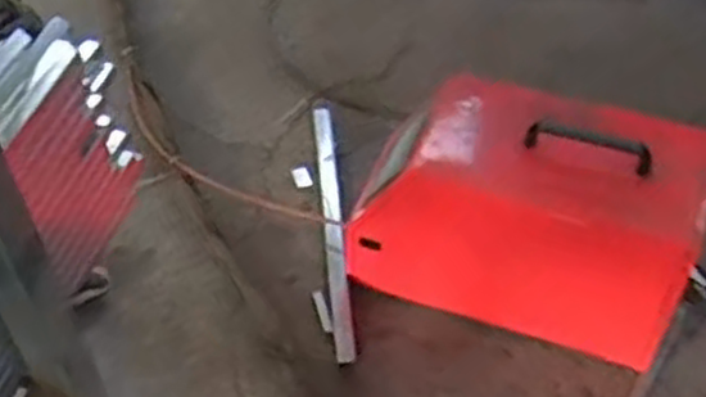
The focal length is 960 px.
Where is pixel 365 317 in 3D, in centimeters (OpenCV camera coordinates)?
(2.2, 21.9, 175.9)

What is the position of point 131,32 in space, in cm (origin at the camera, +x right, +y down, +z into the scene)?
(-50.7, -37.9, 218.8)

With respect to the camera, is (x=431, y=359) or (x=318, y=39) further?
(x=318, y=39)

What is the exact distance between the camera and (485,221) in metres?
1.66

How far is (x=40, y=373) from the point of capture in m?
1.00

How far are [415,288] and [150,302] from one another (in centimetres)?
49.6

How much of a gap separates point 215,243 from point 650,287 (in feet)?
2.58

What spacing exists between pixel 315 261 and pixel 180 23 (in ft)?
2.24

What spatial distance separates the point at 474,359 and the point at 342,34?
0.96 meters

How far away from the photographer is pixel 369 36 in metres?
2.36

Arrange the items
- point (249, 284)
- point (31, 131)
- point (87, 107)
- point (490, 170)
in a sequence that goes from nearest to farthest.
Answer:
point (31, 131) → point (87, 107) → point (490, 170) → point (249, 284)

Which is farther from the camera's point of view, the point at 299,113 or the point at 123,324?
the point at 299,113

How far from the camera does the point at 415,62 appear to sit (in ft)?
7.67

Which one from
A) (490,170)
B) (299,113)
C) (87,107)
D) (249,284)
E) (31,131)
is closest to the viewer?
(31,131)

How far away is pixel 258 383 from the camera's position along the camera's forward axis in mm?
1661

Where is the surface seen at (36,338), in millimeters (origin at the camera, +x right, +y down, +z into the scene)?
(-313, 138, 930)

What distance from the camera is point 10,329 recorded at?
913 mm

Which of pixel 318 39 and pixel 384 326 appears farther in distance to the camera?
pixel 318 39

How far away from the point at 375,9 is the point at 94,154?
143.3 cm

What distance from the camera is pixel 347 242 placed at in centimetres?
183.7

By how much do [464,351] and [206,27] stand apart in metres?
0.98

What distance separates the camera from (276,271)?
1827 millimetres

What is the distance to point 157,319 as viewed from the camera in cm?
176.9
